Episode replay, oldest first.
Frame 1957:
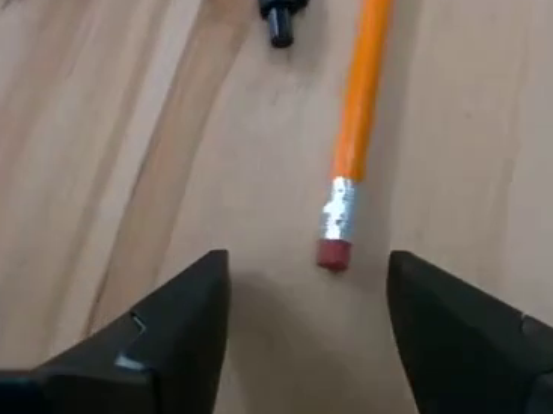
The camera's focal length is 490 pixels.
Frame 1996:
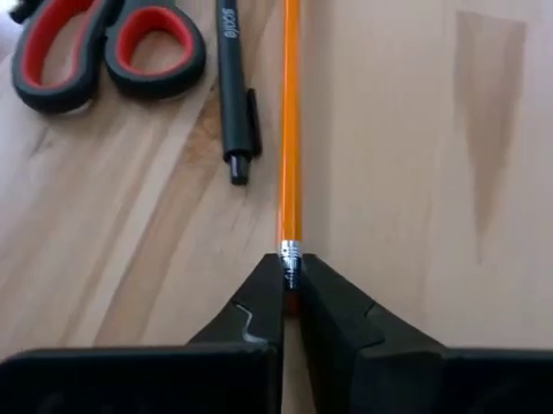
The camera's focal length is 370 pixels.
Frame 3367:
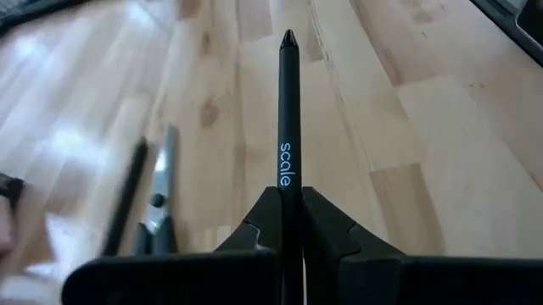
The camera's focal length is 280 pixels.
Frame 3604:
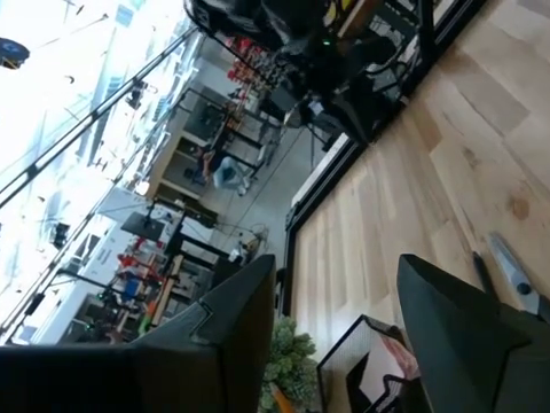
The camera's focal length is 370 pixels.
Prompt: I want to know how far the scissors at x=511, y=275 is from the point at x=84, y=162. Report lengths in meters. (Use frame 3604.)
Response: The scissors at x=511, y=275 and the point at x=84, y=162 sit about 5.526 m from each other.

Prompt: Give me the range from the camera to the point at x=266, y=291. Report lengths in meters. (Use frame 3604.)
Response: From the lens, the point at x=266, y=291 is about 0.088 m away.

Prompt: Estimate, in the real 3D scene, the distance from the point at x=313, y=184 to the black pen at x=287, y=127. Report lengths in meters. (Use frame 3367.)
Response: As the crow flies, the point at x=313, y=184 to the black pen at x=287, y=127 is 0.092 m.

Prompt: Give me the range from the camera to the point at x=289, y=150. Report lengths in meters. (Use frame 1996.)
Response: The point at x=289, y=150 appears at a camera distance of 0.120 m.

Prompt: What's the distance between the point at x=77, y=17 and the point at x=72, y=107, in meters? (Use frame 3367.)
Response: The straight-line distance between the point at x=77, y=17 and the point at x=72, y=107 is 0.308 m.

